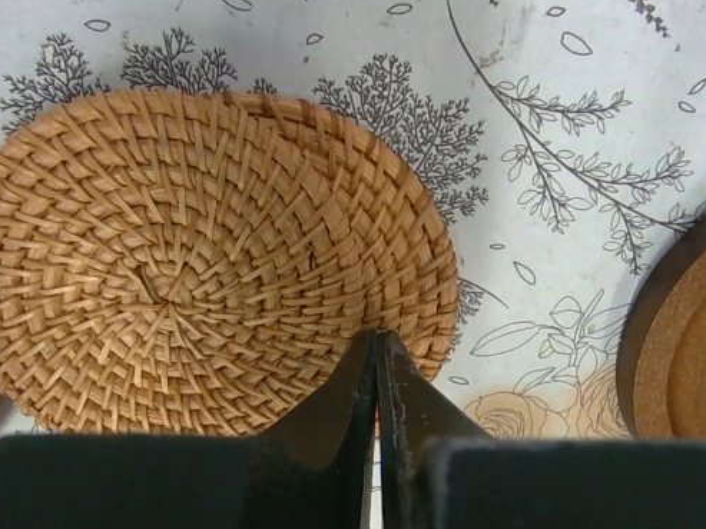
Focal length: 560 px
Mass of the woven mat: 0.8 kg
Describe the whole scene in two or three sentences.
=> A tan mat woven in a spiral pattern rests on a pale cloth or covering decorated with line drawings of leaves, sprigs and flowers. Part of a round brown object with a darker rim shows at the right edge. The dark jaws of a gripper come in from the bottom and overlap the mat's lower edge.
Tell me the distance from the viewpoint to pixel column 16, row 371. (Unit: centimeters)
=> 14.3 centimetres
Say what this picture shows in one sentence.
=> A round woven mat lies on a white surface printed with dark plant drawings, with a dark gripper at the bottom and part of a round brown object at the right edge.
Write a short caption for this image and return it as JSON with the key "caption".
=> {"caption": "A gripper over a woven mat on a botanical-print surface"}
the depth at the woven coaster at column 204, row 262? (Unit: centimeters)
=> 13.8 centimetres
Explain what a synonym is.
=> A synonym is a word that has the same or nearly the same meaning as another word.
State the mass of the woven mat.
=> 0.8 kg
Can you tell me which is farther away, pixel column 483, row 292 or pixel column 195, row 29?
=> pixel column 483, row 292
